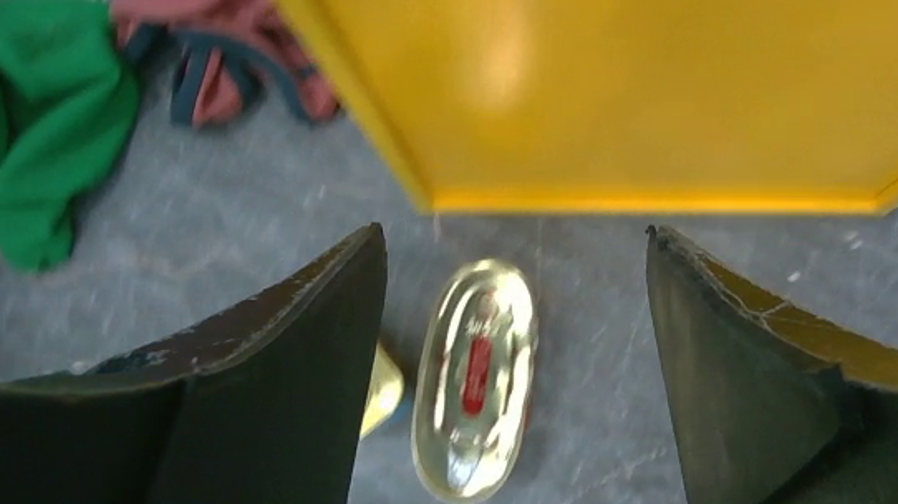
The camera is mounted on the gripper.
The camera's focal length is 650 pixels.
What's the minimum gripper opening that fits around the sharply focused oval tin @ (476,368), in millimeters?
It measures about 71 millimeters.
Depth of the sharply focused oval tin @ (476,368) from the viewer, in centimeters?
Maybe 41.7 centimeters.
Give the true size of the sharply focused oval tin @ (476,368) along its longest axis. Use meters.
Approximately 0.150 meters.
